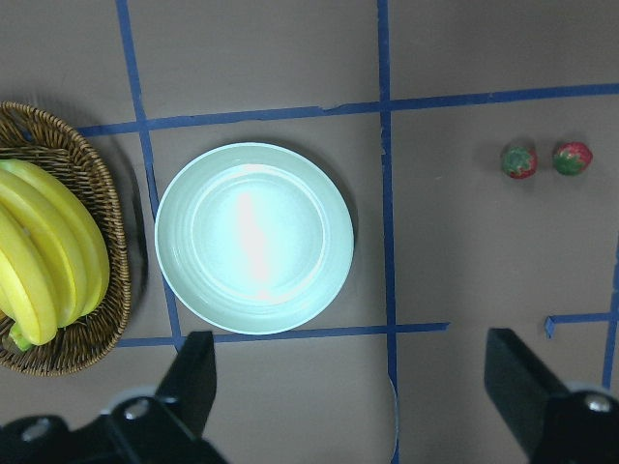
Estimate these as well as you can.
what is distance of point [339, 346] to the camera
(Unit: inches) Tell me briefly. Around 19.9 inches.
distance from camera to point [68, 197]? (Unit: inches) Tell me briefly. 16.9 inches from the camera.
In this photo, does point [453, 278] lie less than 8 inches from the point the shot was taken from? No
checking depth order, point [282, 178] or point [13, 274] nearer the camera? Answer in a sentence. Point [13, 274] is in front.
How far back from the lens is point [127, 43]? (Unit: inches) Answer in a sentence. I'd estimate 16.8 inches.
How far back from the lens is point [210, 19]? (Unit: inches) Tell me briefly. Around 16.5 inches.
Tell me how far it is between point [282, 178] and point [210, 19]. (Unit: inches) Tell me briefly. Close to 6.3 inches.
